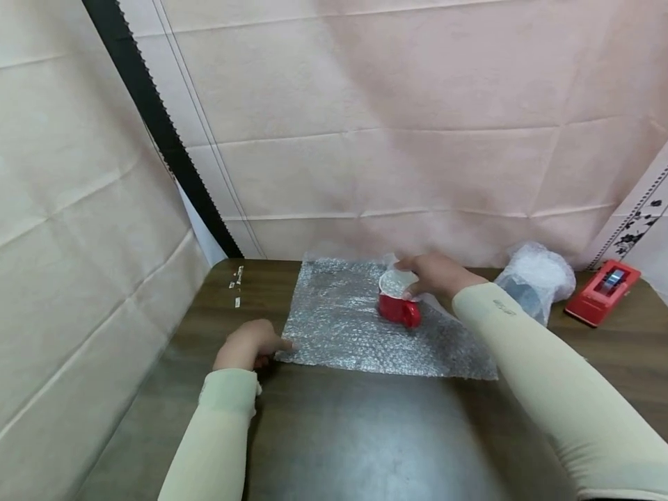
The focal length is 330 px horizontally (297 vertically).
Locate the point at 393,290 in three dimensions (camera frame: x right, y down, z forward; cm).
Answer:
(11.3, 8.4, 62.0)

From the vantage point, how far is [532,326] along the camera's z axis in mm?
389

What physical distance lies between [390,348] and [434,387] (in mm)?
106

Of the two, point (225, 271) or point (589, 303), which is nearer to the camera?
point (589, 303)

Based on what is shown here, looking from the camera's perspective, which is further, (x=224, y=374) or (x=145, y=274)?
(x=145, y=274)

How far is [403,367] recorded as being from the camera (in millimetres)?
595

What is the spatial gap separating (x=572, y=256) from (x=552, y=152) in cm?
28.4

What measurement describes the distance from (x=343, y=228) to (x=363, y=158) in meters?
0.181

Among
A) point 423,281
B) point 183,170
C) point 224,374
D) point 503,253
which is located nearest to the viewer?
point 224,374

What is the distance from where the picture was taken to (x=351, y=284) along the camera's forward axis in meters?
0.766

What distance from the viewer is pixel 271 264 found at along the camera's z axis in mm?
845

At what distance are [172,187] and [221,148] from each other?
0.590ft

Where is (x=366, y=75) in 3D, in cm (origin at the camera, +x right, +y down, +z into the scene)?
(5.1, -30.1, 51.4)

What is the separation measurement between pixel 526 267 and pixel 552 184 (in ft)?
0.575

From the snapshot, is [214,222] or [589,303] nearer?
[589,303]

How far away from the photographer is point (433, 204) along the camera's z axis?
0.692 meters

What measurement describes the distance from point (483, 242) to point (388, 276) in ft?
0.854

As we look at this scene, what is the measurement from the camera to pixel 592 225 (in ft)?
2.208

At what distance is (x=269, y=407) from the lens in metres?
0.563

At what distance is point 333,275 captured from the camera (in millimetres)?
790

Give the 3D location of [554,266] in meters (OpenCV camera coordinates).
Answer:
(0.421, 0.035, 0.629)

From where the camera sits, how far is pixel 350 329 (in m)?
0.669

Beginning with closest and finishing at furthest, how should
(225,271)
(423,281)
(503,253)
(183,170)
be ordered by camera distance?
(423,281) → (183,170) → (503,253) → (225,271)
